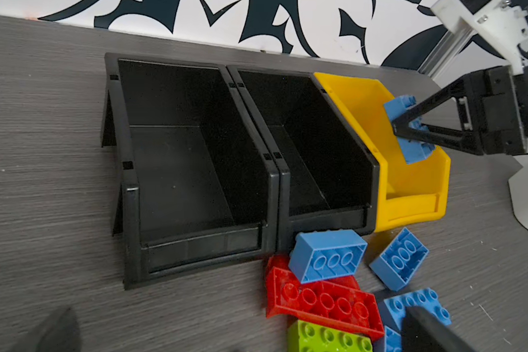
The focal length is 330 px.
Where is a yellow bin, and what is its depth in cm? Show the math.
Pixel: (414, 195)
Edges: (367, 78), (423, 221)
Size in pixels = √((423 - 367)² + (221 - 78)²) = 154 px
True size ≈ 18.6 cm
Distance = focal length · true size / size in pixels = 330 · 18.6 / 154 = 39.9 cm
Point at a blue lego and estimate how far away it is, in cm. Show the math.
Pixel: (328, 253)
Edges: (326, 231), (329, 278)
Size in pixels = √((329 - 326)² + (278 - 231)²) = 47 px
True size ≈ 4.0 cm
Distance = focal length · true size / size in pixels = 330 · 4.0 / 47 = 28.1 cm
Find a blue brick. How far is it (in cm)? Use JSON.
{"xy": [417, 152], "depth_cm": 34.9}
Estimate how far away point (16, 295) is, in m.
0.226
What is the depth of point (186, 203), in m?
0.320
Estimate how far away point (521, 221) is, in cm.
49.9
